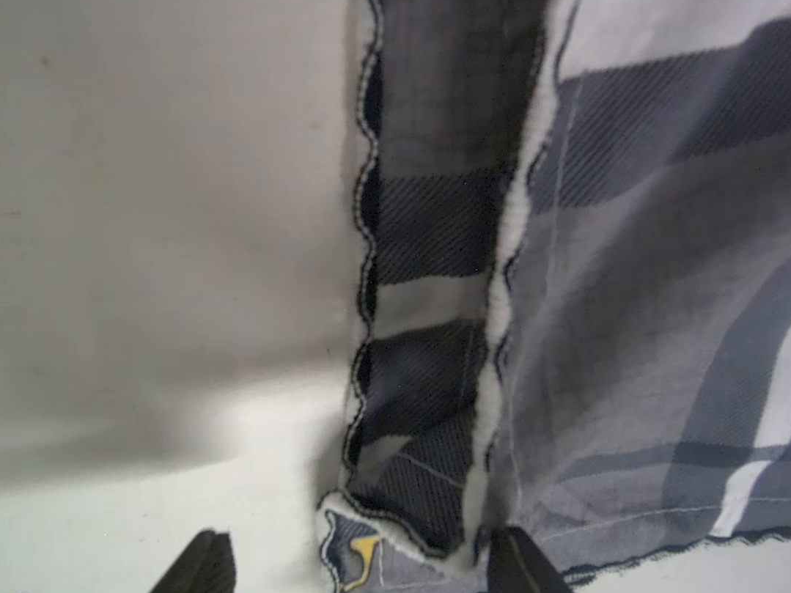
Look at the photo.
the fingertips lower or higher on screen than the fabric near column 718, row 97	Lower.
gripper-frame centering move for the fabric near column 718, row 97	6.4 cm right, then 7.4 cm up.
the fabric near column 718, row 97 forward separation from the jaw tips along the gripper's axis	3.2 cm.
